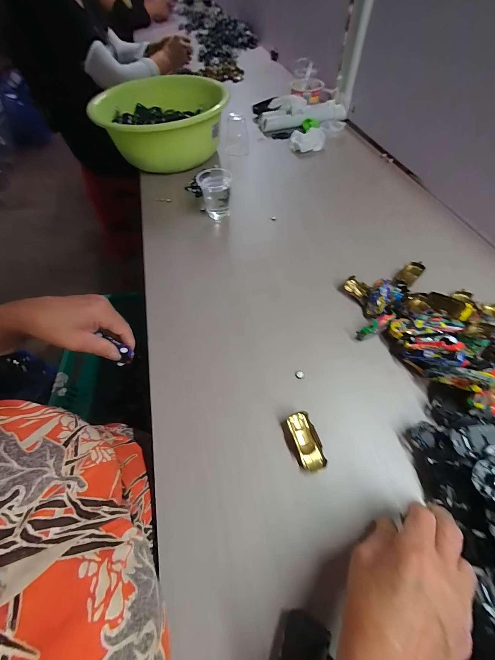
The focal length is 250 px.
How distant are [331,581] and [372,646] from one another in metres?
0.078

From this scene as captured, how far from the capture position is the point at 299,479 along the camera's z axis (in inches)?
11.25

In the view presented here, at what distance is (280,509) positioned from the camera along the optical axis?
0.902ft

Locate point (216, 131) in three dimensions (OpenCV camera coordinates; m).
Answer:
(-0.071, -0.459, 0.586)

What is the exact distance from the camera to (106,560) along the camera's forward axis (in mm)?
181

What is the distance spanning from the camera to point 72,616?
0.151 m

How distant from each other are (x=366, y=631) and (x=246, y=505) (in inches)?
5.48

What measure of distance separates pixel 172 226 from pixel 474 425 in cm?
59.2

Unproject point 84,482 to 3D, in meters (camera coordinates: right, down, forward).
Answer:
(-0.139, 0.130, 0.216)

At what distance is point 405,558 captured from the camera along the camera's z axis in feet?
0.610

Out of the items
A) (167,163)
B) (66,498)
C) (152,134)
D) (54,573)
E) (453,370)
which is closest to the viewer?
(54,573)

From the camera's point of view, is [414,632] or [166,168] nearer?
[414,632]

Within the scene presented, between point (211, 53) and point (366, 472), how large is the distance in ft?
4.578

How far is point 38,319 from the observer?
0.894ft

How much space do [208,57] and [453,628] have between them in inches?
57.10

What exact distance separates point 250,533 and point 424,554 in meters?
0.159

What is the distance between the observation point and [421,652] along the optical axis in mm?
162

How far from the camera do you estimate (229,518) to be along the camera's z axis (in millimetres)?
278

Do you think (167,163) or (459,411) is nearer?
(459,411)

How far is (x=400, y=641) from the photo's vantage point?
0.163 meters

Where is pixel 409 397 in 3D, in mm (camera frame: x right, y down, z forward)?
(206, 86, 322)

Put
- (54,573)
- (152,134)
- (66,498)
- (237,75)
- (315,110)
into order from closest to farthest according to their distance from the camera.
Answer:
1. (54,573)
2. (66,498)
3. (152,134)
4. (315,110)
5. (237,75)
